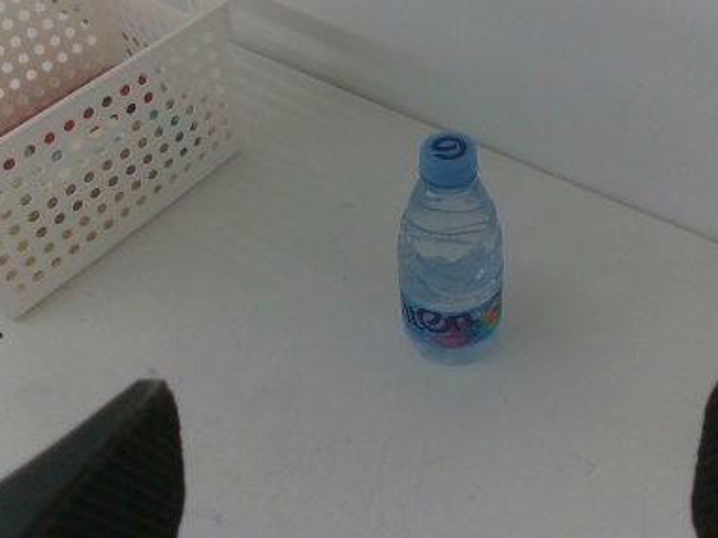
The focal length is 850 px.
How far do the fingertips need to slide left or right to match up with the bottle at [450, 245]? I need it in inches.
0.9 inches to the right

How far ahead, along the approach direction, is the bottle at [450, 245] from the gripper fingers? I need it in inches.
13.0 inches

